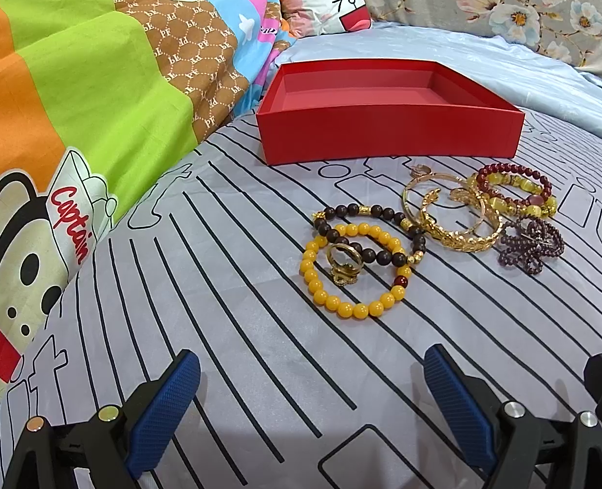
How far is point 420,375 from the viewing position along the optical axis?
0.375 feet

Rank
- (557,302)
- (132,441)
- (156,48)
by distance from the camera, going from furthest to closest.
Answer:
(156,48), (557,302), (132,441)

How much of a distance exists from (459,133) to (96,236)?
13.42 inches

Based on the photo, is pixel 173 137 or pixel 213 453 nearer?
pixel 213 453

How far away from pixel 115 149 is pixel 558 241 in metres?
0.380

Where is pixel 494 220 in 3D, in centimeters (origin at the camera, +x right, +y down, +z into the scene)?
(13.1, -1.8, 17.4)

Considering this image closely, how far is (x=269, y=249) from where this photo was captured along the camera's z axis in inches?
7.12

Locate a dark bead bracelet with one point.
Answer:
(368, 213)

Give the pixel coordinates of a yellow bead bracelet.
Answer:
(353, 308)

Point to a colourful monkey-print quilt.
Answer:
(42, 118)

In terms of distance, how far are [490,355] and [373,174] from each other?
0.160 metres

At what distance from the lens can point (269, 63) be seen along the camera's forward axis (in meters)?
0.473

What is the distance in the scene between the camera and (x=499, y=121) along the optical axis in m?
0.205

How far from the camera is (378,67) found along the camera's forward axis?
0.384 metres

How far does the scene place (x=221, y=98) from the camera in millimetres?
355

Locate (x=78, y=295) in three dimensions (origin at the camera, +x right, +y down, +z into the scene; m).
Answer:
(-0.161, 0.034, 0.170)

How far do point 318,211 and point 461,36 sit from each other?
3.599 ft

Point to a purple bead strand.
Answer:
(531,248)

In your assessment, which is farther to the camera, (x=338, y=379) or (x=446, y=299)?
(x=446, y=299)

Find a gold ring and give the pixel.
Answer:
(342, 262)

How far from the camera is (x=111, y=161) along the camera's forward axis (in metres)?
0.241

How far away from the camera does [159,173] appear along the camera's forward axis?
27.6cm

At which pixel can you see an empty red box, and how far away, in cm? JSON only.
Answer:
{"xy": [387, 113], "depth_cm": 21.3}
